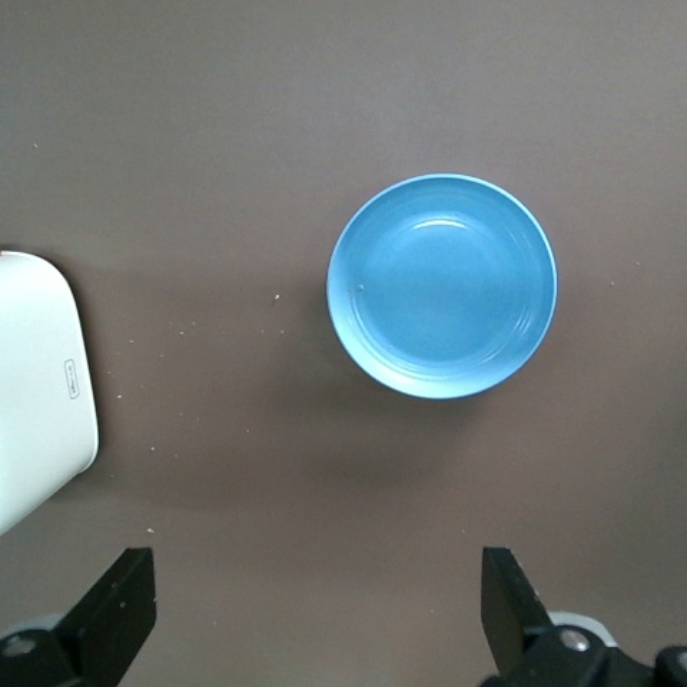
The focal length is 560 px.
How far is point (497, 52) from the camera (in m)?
0.450
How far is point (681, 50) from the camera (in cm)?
43.7
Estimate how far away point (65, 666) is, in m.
0.098
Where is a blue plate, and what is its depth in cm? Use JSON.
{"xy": [444, 275], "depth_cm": 49.7}
